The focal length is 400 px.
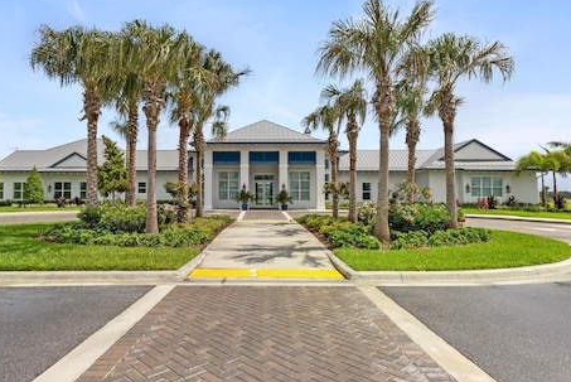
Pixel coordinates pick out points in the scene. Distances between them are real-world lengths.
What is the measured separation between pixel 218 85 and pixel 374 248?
41.9ft

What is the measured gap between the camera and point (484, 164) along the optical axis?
41202mm

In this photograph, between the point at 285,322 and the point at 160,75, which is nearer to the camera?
the point at 285,322

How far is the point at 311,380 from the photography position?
13.3 feet

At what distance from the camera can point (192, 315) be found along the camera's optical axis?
6.11m

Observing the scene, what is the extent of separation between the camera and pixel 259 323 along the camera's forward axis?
5834mm

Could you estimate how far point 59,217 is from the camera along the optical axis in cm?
2628

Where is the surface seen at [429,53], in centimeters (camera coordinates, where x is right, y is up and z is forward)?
(586, 569, 1695)

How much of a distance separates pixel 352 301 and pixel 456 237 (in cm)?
835

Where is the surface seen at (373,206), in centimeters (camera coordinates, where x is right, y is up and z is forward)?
(385, -63, 1842)

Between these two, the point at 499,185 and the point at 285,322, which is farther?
the point at 499,185

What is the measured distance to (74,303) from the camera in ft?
22.0

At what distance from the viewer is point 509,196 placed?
40381mm

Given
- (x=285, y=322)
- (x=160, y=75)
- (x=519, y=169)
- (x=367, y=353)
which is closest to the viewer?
(x=367, y=353)

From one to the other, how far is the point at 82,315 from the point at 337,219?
1552 cm

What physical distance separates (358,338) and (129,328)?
3.06 meters

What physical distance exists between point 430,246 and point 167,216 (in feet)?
35.0

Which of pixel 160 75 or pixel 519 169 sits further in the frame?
pixel 519 169

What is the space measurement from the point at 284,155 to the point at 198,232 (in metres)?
20.2

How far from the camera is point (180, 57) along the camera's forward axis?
543 inches

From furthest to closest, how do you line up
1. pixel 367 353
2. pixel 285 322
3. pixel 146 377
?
pixel 285 322
pixel 367 353
pixel 146 377

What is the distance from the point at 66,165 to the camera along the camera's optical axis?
4083 cm

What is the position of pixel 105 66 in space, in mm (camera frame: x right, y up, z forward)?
(-6873, 4760, 14530)
